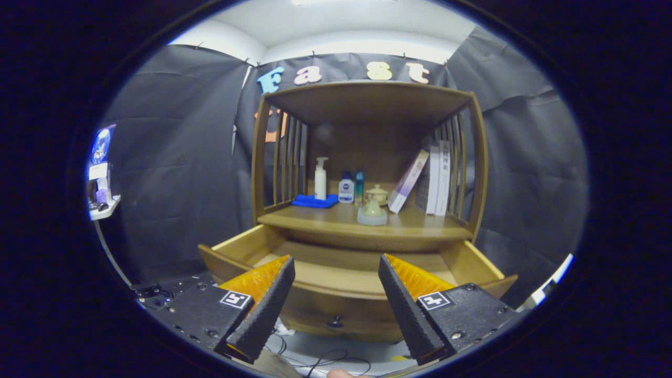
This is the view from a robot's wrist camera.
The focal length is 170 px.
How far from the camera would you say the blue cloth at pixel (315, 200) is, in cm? 55.5
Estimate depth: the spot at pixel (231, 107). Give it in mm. 894
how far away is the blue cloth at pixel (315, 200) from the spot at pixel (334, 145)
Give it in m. 0.277
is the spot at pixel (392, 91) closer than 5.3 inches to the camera Nope.
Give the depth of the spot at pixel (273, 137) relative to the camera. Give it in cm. 100.2
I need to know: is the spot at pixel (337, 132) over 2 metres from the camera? Nope.
